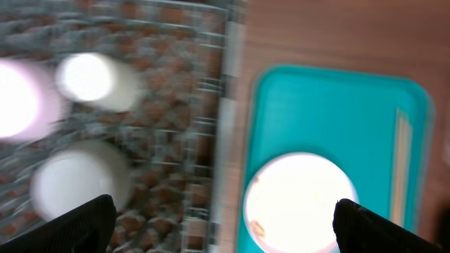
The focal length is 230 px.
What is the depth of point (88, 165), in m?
0.28
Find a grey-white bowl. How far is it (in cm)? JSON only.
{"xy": [81, 183], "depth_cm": 28.5}
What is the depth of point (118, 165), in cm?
31.1
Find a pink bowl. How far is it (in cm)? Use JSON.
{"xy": [17, 99], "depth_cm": 27.6}
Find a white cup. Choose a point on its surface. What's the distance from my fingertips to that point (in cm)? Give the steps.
Where the fingertips would meet: at (223, 208), depth ≈ 9.5 cm
White cup: at (92, 78), depth ≈ 25.9 cm
Forward = object depth - fingertip depth = 25.9 - 9.5 = 16.4 cm
Right of the fingertips ≈ -15.1 cm
Down from the fingertips ≈ -9.0 cm
Distance = √(forward² + right² + down²) = √(16.4² + (-15.1)² + (-9.0)²) = 24.0 cm
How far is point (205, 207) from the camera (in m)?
0.38
